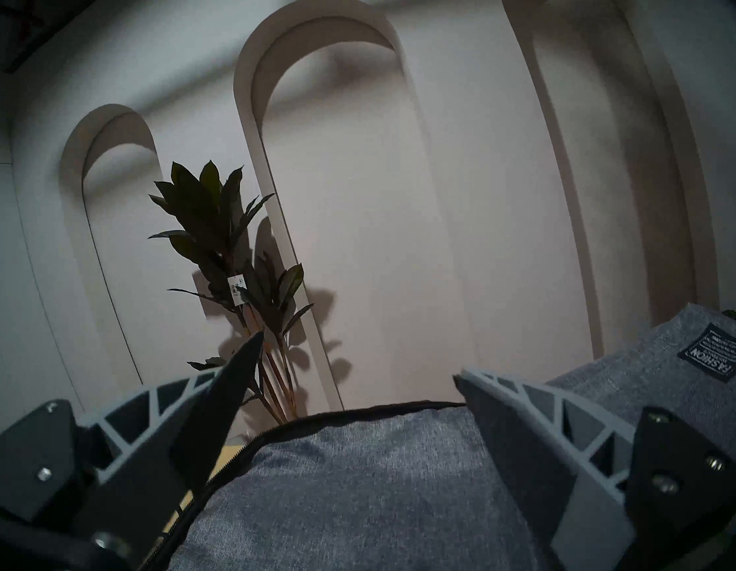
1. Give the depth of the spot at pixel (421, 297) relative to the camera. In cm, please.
Looks like 164.7 cm.
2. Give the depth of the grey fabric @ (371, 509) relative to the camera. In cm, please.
Looks like 19.8 cm.
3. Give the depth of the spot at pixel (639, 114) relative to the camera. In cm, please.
Looks like 136.4 cm.
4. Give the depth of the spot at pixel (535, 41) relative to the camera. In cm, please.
Looks like 136.9 cm.
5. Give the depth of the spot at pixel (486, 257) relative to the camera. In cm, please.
Looks like 139.7 cm.
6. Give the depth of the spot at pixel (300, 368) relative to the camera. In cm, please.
Looks like 156.1 cm.
